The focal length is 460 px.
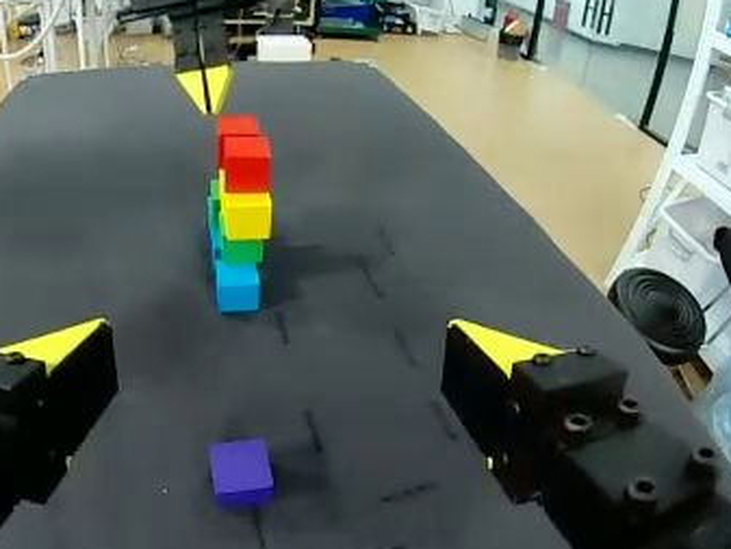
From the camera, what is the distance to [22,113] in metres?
0.507

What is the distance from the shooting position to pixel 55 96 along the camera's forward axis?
22.07 inches

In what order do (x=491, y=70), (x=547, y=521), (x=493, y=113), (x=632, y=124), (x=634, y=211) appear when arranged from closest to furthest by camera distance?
1. (x=547, y=521)
2. (x=634, y=211)
3. (x=493, y=113)
4. (x=632, y=124)
5. (x=491, y=70)

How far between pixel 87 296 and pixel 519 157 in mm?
2349

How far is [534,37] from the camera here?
3.880 metres

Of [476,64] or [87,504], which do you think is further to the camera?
[476,64]

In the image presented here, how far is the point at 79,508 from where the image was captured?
20.1 cm

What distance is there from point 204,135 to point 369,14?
3815 mm

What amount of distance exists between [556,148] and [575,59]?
1.779m

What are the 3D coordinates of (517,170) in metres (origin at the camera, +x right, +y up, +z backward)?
(0.778, 0.491, -2.196)

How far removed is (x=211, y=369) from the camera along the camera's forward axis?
296 millimetres

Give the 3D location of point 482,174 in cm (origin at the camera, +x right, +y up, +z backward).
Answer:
(14.8, 11.9, -55.2)

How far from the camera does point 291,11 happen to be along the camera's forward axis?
2314mm

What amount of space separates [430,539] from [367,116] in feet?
1.843

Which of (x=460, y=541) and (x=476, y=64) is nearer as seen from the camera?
(x=460, y=541)

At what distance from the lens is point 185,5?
29.1cm

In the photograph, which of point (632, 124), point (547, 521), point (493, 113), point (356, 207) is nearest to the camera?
point (547, 521)

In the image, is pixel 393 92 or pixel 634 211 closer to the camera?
pixel 393 92

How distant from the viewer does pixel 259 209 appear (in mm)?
297

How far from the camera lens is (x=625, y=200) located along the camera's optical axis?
7.004 ft

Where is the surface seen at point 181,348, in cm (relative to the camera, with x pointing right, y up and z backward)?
(-12.7, -5.7, -30.4)

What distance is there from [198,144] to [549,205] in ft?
6.042

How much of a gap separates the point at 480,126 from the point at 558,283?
2.341 m
